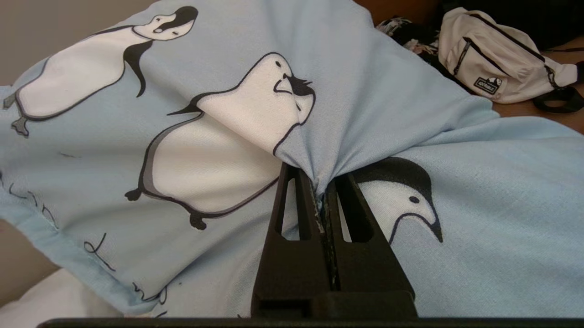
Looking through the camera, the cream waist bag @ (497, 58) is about 685 mm away.
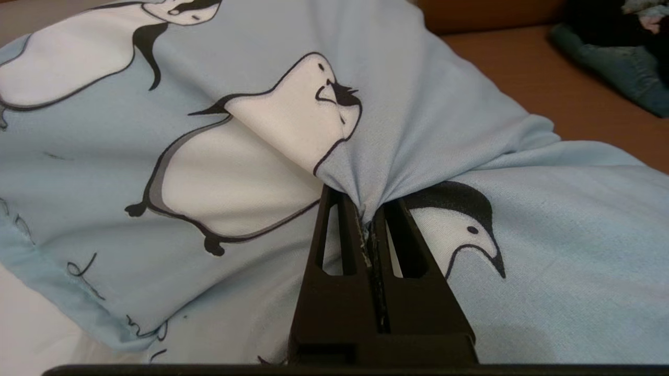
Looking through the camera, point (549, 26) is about 759 mm away.
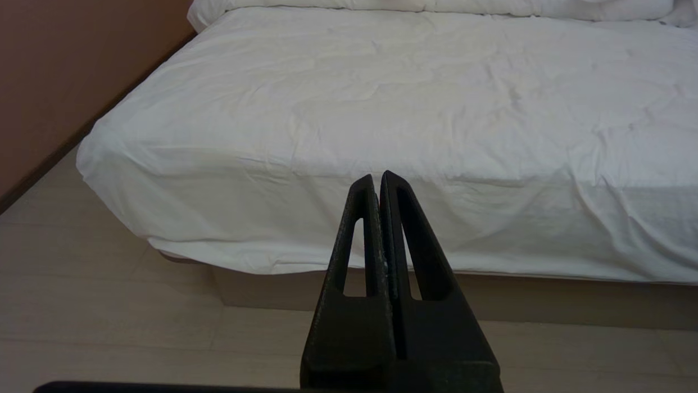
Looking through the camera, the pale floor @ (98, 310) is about 1004 mm away.
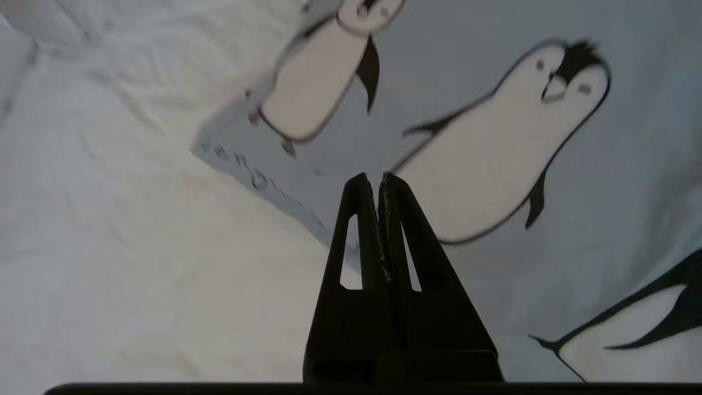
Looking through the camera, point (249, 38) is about 438 mm away.
